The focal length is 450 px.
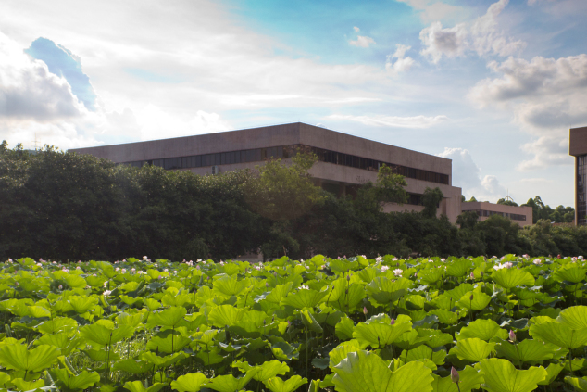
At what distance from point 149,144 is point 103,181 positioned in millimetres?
23480

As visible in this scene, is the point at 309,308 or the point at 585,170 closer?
the point at 309,308

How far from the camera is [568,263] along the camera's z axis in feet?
15.3

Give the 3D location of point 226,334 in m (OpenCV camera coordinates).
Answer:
(-0.37, 0.77, 2.46)

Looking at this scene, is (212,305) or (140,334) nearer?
(212,305)

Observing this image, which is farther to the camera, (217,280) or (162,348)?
(217,280)

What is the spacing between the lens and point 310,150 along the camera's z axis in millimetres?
39722

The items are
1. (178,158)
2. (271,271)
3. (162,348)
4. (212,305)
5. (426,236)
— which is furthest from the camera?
(178,158)

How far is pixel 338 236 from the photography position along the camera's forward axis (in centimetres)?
2932

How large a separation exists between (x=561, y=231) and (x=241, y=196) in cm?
4251

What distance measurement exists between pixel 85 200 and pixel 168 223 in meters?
4.36

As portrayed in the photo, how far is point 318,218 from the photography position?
2920 centimetres

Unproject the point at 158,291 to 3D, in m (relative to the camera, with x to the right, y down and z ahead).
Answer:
(-1.30, 0.93, 4.33)

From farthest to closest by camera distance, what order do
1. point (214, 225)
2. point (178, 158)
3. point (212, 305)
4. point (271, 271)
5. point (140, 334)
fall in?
point (178, 158) > point (214, 225) > point (271, 271) > point (140, 334) > point (212, 305)

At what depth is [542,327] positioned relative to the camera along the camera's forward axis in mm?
1732

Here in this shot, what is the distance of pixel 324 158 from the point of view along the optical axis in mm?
41895

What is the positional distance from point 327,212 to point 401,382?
28.3m

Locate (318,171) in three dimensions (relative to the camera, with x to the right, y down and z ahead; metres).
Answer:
(2.31, -2.07, 40.50)

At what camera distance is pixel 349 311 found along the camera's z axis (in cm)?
273

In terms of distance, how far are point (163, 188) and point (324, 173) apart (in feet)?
58.4

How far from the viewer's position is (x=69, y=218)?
74.3 ft

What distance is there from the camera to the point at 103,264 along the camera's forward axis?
623 cm

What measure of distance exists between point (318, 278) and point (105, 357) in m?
2.16
